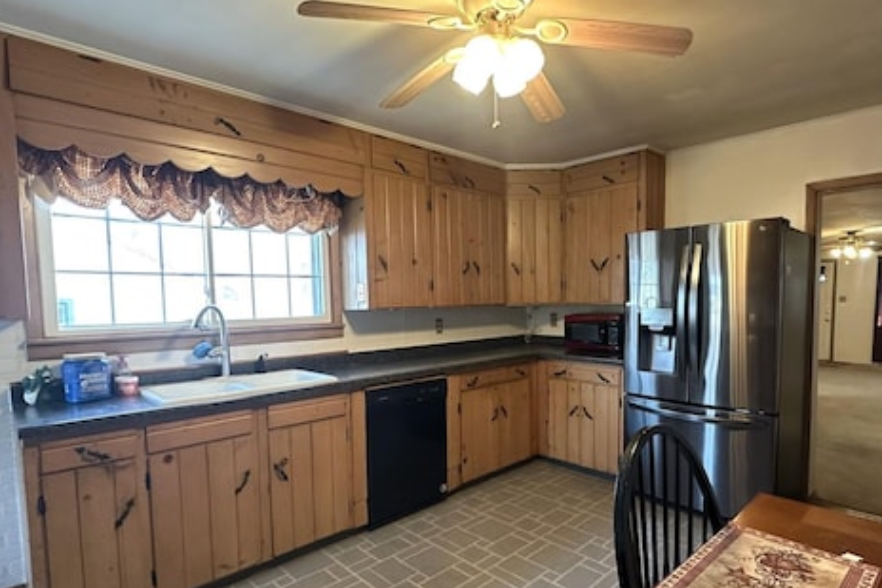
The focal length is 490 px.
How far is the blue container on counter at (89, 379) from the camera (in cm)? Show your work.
Edges: (61, 379), (113, 379)
True span ≈ 23.4 cm
Apparent span = 113 − 61 = 52 px
Distance from the camera = focal length × true span ÷ apparent span = 490 × 23.4 ÷ 52 = 220.5 cm
